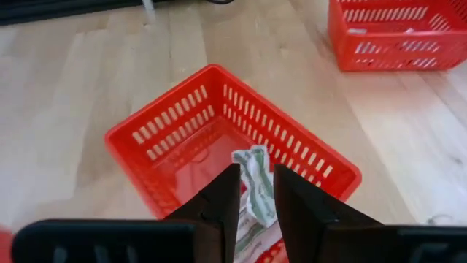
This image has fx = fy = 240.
To be placed on the basket at <175, 125>, does the green-marked packet at <255, 182> have to go down or up in the frame? Return JSON.
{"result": "up"}
Which way along the image's horizontal axis does the basket at <175, 125> need to go to meet the green-marked packet at <255, 182>? Reply with left or right. Return JSON.
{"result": "right"}
